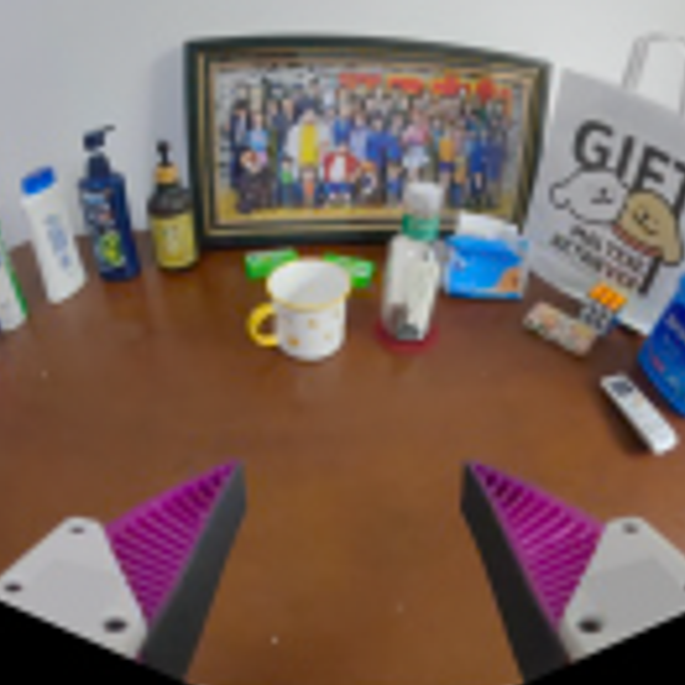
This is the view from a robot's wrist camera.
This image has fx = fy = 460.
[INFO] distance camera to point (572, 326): 59.4 centimeters
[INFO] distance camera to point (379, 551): 37.9 centimeters
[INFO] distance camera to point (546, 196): 64.4 centimeters
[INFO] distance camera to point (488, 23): 60.4 centimeters
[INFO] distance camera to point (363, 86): 62.8 centimeters
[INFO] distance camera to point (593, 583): 7.4 centimeters
